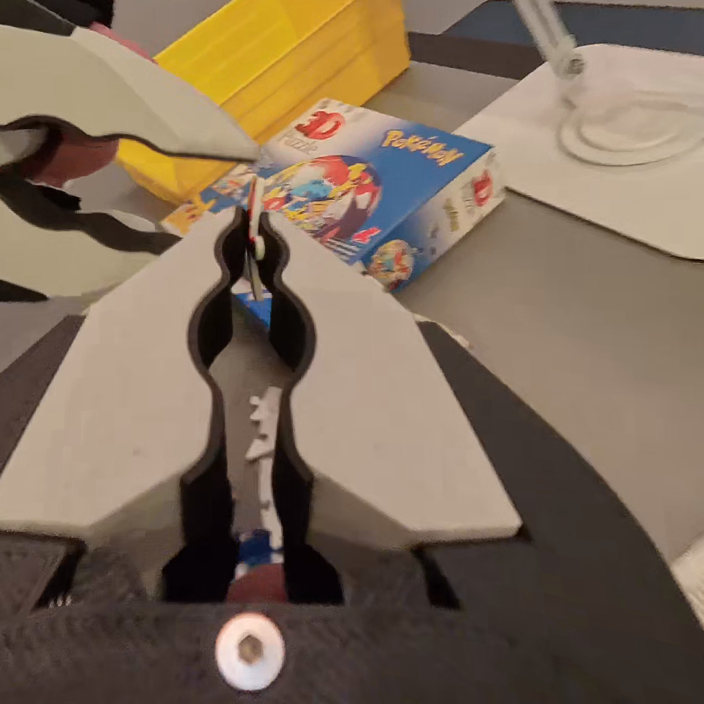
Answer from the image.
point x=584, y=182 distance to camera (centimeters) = 39
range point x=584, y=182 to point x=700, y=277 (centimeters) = 10
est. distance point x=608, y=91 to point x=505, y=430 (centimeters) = 44
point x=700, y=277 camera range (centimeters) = 33
